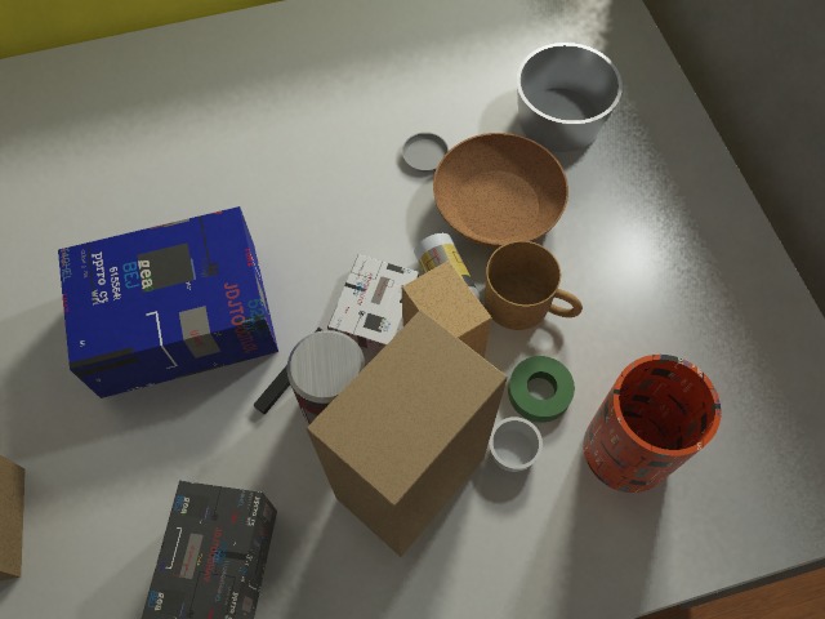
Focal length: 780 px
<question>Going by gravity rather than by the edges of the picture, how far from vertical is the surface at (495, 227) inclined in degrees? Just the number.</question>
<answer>90</answer>
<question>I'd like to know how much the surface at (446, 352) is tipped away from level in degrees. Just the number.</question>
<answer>0</answer>
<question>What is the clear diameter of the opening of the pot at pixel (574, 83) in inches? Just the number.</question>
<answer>4.7</answer>
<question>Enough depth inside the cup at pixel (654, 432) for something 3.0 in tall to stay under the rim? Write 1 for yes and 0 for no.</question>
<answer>1</answer>
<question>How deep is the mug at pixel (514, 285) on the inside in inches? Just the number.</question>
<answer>2.4</answer>
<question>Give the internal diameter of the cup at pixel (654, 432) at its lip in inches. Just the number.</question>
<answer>3.3</answer>
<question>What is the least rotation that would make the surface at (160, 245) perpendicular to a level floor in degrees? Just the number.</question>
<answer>90</answer>
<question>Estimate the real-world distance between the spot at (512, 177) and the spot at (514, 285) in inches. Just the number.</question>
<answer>5.9</answer>
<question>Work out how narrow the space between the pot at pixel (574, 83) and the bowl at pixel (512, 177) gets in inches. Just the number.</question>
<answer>0.8</answer>
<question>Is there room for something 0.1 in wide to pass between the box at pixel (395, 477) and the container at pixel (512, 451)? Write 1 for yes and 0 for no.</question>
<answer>1</answer>
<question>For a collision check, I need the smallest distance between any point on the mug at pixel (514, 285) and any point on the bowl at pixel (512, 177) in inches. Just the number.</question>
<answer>0.4</answer>
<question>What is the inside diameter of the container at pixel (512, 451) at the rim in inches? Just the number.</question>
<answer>1.8</answer>
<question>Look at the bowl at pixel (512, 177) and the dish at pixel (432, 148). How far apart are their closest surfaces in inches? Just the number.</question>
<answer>0.8</answer>
